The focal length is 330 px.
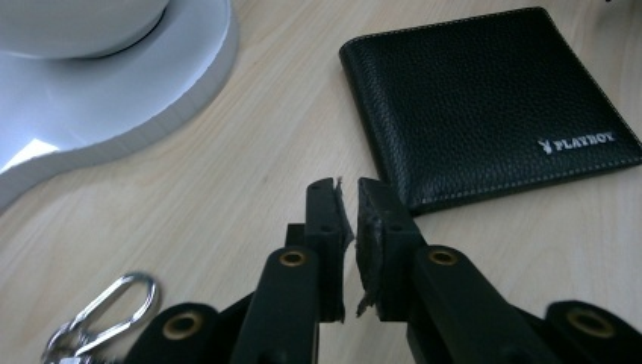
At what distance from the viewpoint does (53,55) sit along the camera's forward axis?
0.165 m

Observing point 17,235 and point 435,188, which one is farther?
point 17,235

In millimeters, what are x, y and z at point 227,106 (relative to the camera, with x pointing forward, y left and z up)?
(183, 52, 42)

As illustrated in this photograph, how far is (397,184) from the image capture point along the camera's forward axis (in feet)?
0.455

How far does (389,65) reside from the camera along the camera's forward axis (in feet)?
0.543

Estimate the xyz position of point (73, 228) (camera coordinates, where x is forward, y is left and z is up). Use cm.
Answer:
(15.7, 11.9, -2.2)

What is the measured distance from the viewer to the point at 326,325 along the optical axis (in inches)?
5.09

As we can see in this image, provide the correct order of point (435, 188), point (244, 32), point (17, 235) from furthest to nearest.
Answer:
point (244, 32), point (17, 235), point (435, 188)

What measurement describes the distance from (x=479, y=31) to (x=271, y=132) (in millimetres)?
121

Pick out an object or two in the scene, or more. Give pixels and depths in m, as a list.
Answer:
- metal key clip (97, 311): 0.138 m
- wallet (485, 106): 0.151 m

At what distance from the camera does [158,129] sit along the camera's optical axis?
171 mm

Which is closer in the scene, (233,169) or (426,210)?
(426,210)

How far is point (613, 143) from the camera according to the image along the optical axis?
0.139 metres

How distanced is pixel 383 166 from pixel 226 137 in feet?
0.278

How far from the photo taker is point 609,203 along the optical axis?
142mm

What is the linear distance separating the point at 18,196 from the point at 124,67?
86 millimetres

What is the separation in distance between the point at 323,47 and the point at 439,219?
4.81 inches

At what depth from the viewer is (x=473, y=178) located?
136mm
